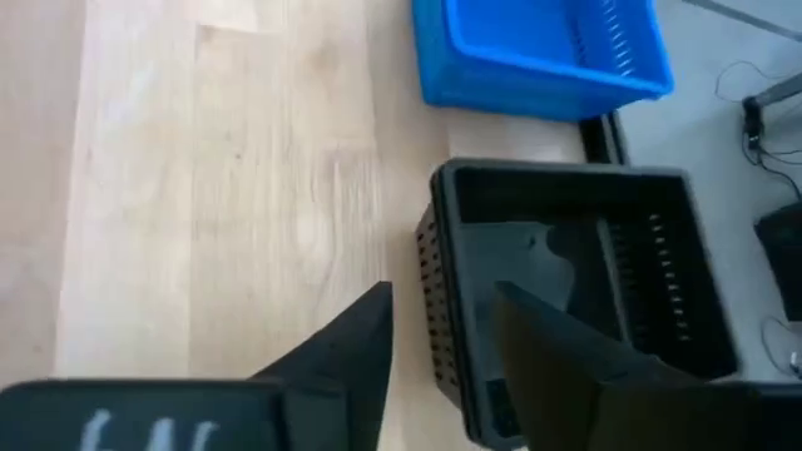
- Is a rightward sweep from the image centre the one that risks meeting the blue basket near [564, 83]?
= yes
- Dragging the black basket near [592, 223] to the left in the image: toward the centre or away from the centre?
= toward the centre
- Which side of centre would the blue basket near [564, 83] appear on in a copy of this photo wrongly mirrored left-to-right once, left or right?
= left
